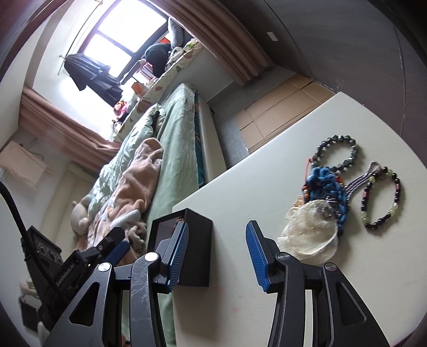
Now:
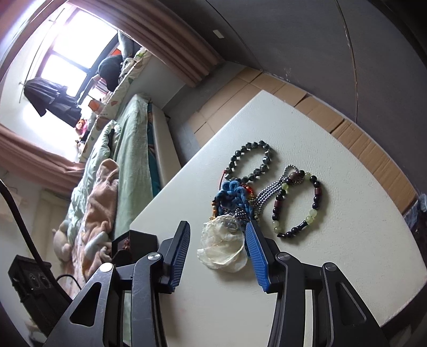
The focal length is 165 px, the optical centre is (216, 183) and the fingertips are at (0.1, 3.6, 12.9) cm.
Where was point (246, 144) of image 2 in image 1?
[333, 137]
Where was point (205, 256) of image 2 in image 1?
[288, 244]
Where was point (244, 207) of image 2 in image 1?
[338, 194]
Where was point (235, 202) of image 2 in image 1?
[326, 189]
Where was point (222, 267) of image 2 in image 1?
[307, 257]
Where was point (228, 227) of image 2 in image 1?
[322, 213]
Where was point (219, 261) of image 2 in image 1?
[305, 251]
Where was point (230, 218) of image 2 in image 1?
[325, 204]
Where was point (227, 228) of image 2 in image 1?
[321, 213]
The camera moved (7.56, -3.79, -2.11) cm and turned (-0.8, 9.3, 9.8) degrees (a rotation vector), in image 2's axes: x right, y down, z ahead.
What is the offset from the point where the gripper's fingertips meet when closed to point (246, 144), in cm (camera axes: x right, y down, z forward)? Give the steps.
Same point in image 1: (333, 137)
Lens distortion: too large to triangulate
Depth ≈ 22.1 cm
Right of the camera ≈ 4.2 cm
Down from the camera ≈ -5.5 cm
Offset = (right, down, depth) - fingertips = (4.2, -5.5, 22.1) - (0.1, 3.6, 12.9) = (4.1, -9.1, 9.2) cm
Is that point where the fingertips would close? no
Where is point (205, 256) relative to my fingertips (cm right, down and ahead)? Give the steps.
Same point in image 1: (288, 244)
Lens distortion: too large to triangulate
Depth ≈ 20.1 cm
Right of the camera ≈ -1.4 cm
Down from the camera ≈ 9.4 cm
Offset = (right, down, depth) - fingertips = (-1.4, 9.4, 20.1) - (0.1, 3.6, 12.9) = (-1.5, 5.8, 7.2) cm
Is that point where the fingertips would close? no
